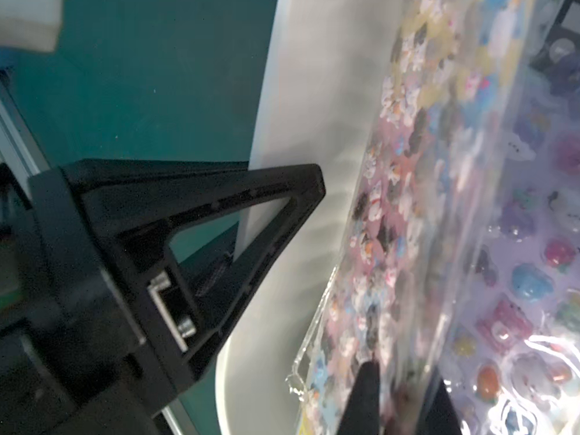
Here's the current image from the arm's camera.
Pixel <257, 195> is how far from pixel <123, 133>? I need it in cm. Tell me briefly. About 23.0 centimetres.
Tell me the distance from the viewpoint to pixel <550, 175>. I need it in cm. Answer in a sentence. I'd say 10.6 centimetres.
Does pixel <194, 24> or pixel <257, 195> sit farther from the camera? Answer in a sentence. Pixel <194, 24> is the farther one.
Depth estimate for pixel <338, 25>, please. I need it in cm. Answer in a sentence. The depth is 14.0 centimetres.
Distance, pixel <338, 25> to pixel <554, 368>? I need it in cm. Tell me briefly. Somewhere around 13.3 centimetres.
